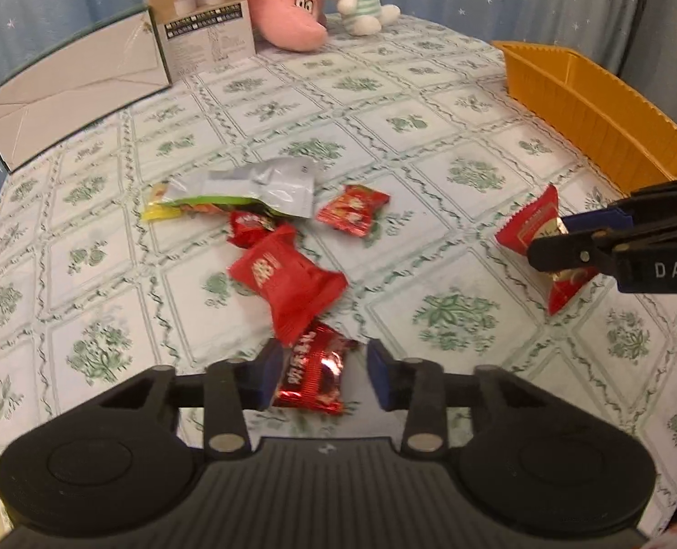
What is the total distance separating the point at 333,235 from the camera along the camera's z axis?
0.22 meters

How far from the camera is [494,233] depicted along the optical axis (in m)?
0.22

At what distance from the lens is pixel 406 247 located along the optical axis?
217mm

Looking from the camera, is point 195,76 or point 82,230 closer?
point 82,230

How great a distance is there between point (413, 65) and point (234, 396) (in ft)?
1.47

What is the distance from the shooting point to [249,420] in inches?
6.17

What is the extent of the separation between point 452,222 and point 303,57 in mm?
339

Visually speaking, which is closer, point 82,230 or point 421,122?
point 82,230

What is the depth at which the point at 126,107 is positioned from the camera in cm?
35.1

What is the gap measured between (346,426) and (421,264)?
10.9cm

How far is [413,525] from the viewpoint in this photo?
0.04 metres

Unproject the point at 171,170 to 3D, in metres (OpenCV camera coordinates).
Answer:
(-0.147, -0.092, 0.265)

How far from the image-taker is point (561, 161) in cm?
27.7

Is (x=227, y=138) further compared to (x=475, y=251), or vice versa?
(x=227, y=138)

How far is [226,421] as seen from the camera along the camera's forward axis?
68 millimetres

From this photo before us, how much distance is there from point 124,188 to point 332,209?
19.4 cm

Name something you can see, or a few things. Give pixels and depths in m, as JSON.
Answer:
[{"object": "product box", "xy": [204, 27], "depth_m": 0.349}, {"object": "larger red packet", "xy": [286, 281], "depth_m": 0.177}, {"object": "white box", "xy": [72, 86], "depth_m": 0.282}, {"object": "shiny dark-red snack packet", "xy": [313, 371], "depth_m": 0.157}, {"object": "silver bag", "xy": [252, 190], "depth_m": 0.217}]

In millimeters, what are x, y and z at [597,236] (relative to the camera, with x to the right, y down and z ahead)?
(126, -17, 129)
